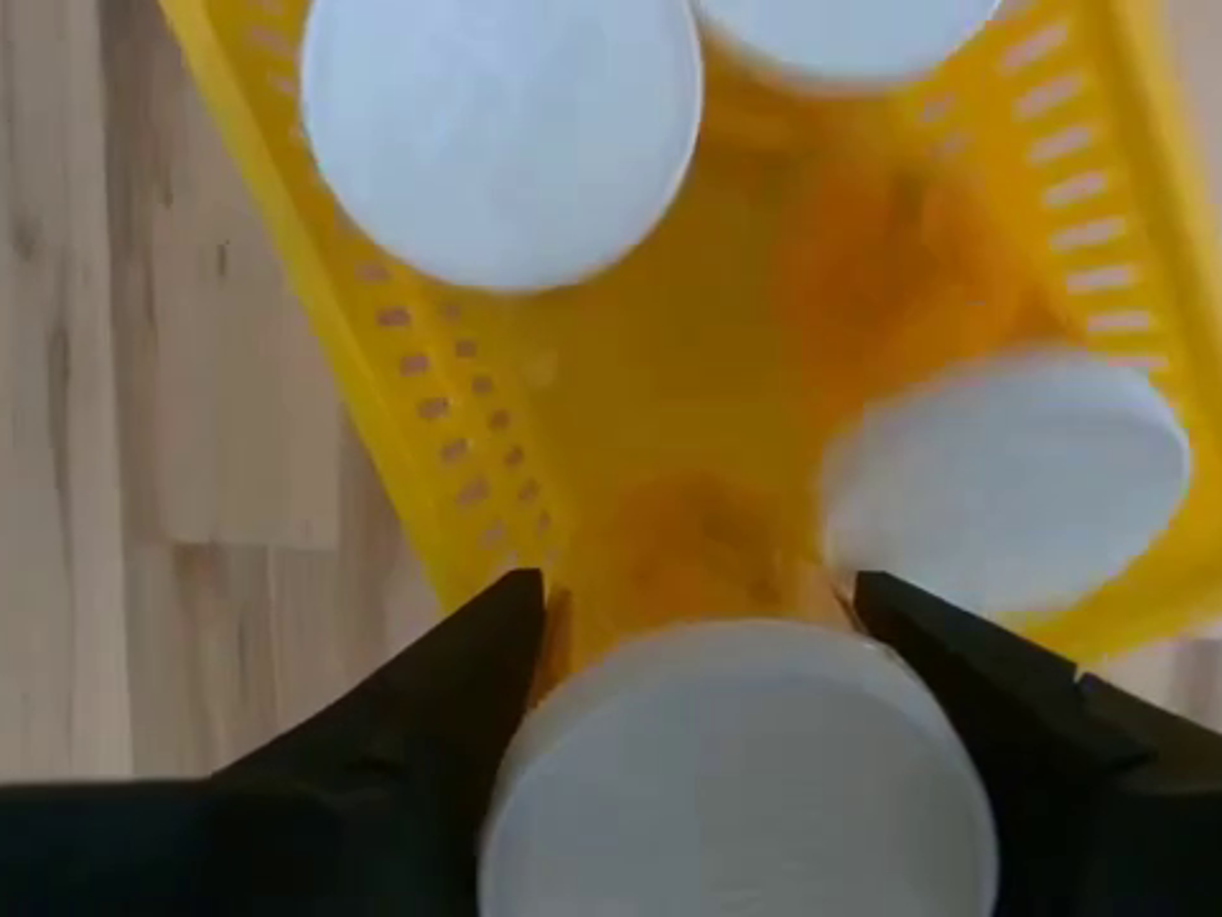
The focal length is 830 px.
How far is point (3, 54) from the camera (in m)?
0.153
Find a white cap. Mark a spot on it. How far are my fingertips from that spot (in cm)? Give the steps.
Where the fingertips would meet: at (713, 603), depth ≈ 10.9 cm
White cap: at (502, 113), depth ≈ 9.1 cm
Ahead = object depth − fingertip depth = 9.1 − 10.9 = -1.8 cm
Right of the fingertips ≈ -2.5 cm
Down from the fingertips ≈ -5.7 cm
Total distance = √(ahead² + right² + down²) = √((-1.8)² + (-2.5)² + (-5.7)²) = 6.5 cm
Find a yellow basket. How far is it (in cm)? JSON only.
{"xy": [520, 419], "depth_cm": 15.6}
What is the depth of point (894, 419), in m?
0.097
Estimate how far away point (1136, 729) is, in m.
0.065
